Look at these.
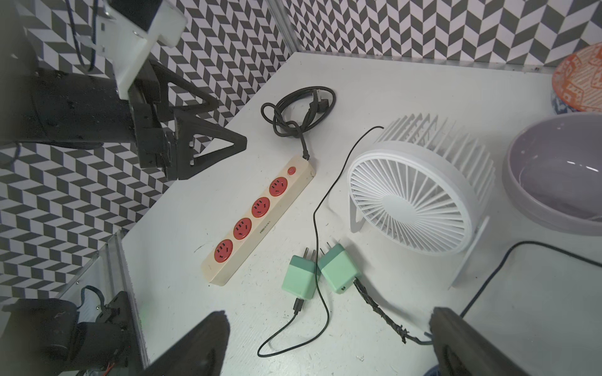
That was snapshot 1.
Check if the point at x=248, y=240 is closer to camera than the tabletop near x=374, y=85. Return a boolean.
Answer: true
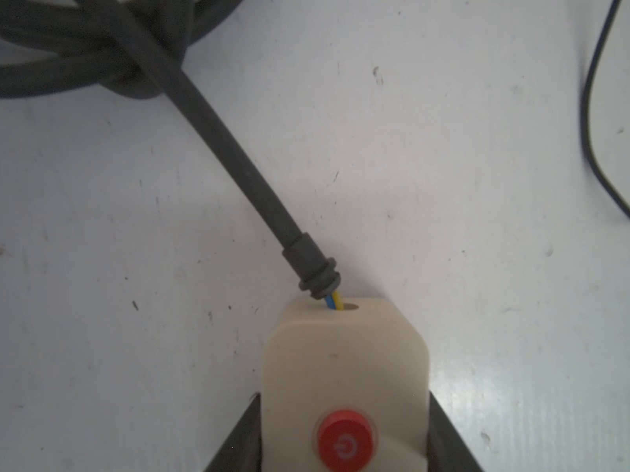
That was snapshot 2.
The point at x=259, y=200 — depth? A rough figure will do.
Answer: 3 in
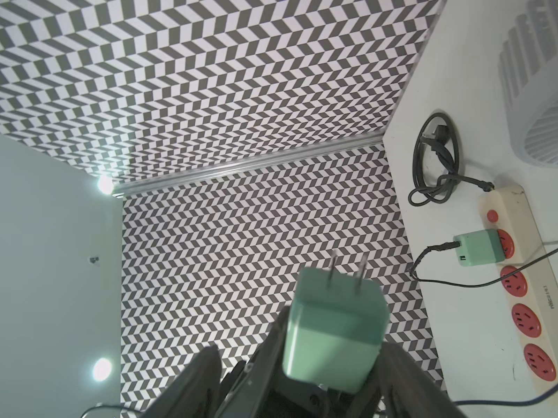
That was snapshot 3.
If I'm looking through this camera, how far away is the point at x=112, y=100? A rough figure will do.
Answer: 19 in
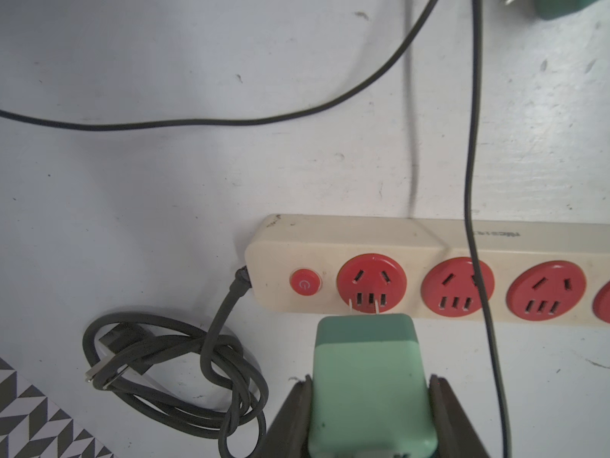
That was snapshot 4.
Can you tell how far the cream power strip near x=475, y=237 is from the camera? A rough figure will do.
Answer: 5 in
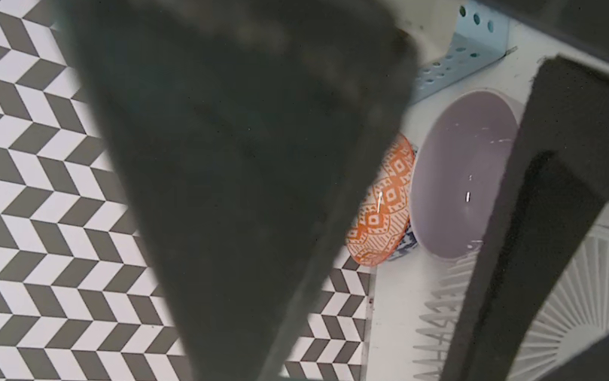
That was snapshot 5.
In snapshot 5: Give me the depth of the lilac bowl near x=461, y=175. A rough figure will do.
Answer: 16 in
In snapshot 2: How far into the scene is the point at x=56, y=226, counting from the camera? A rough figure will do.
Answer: 4 in
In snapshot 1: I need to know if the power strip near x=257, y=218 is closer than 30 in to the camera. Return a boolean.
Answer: true
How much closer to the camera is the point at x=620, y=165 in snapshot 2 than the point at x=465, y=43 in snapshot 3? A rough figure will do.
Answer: 9 in
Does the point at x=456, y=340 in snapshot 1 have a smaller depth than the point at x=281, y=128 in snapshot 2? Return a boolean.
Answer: true
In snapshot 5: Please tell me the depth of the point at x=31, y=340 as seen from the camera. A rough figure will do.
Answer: 16 in
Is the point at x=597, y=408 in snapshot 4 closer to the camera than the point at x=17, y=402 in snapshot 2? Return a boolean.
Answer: false
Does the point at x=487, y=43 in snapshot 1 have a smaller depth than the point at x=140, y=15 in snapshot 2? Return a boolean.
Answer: false
